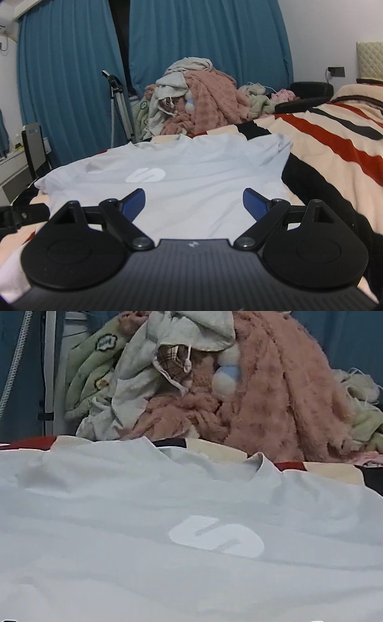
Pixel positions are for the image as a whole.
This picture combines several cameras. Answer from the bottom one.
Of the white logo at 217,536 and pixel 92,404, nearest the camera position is the white logo at 217,536.
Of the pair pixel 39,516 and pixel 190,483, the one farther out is pixel 190,483.
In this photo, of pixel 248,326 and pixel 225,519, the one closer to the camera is pixel 225,519.
